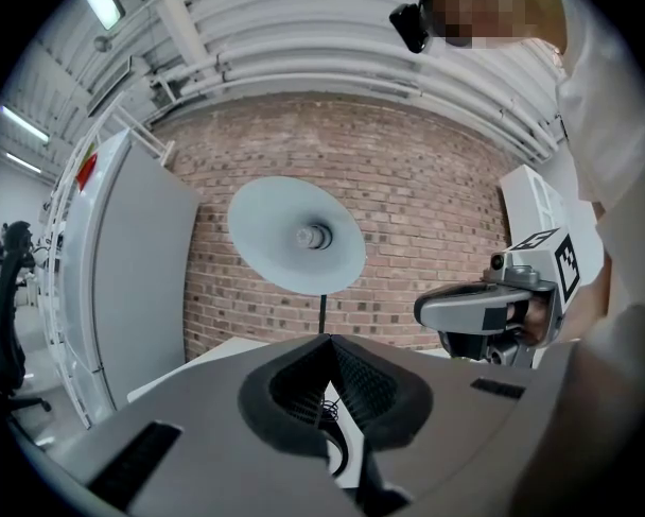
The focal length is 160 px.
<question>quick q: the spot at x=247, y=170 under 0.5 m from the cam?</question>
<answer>no</answer>
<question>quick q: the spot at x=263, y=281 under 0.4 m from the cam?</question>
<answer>no</answer>
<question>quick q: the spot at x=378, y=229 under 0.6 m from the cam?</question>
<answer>no</answer>
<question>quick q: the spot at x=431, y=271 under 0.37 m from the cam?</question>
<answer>no</answer>
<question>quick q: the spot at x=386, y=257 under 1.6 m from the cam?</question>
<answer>yes</answer>
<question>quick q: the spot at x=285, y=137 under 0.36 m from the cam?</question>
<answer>no</answer>
